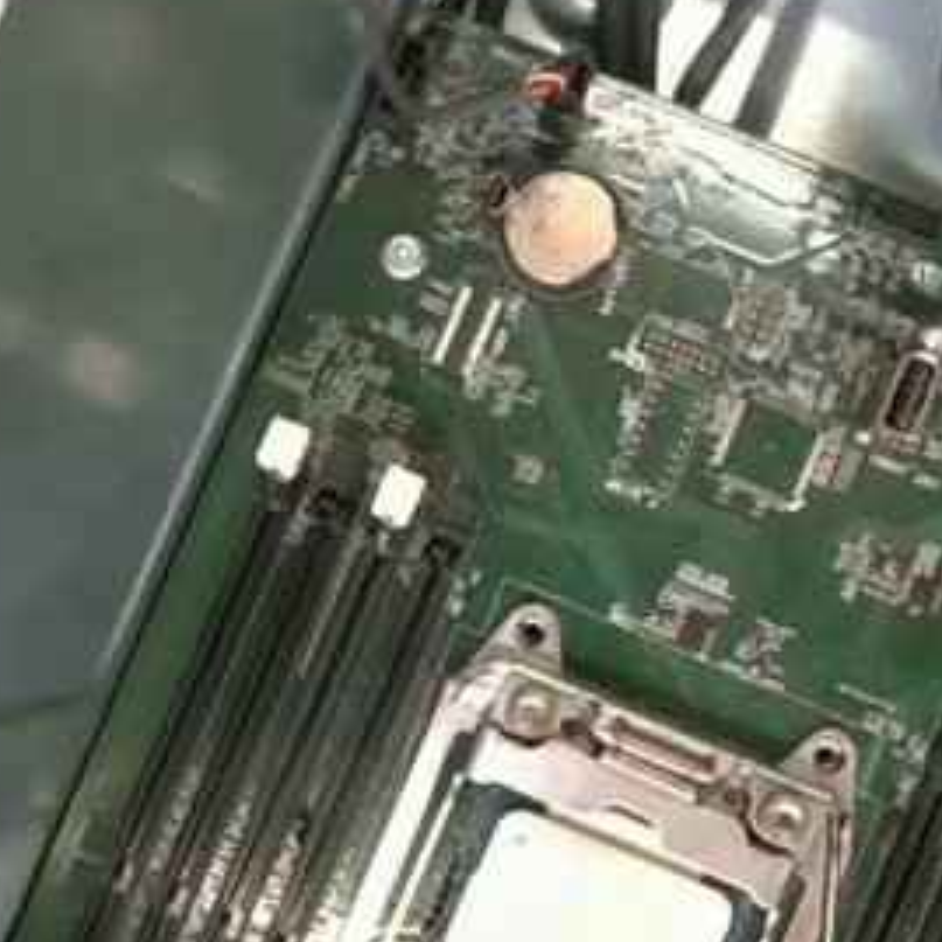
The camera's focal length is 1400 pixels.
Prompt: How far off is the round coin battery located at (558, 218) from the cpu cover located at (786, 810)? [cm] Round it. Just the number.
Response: 11

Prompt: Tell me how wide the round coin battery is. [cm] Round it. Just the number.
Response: 2

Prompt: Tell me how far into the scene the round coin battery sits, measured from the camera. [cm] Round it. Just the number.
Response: 24

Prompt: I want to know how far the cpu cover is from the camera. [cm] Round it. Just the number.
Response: 23

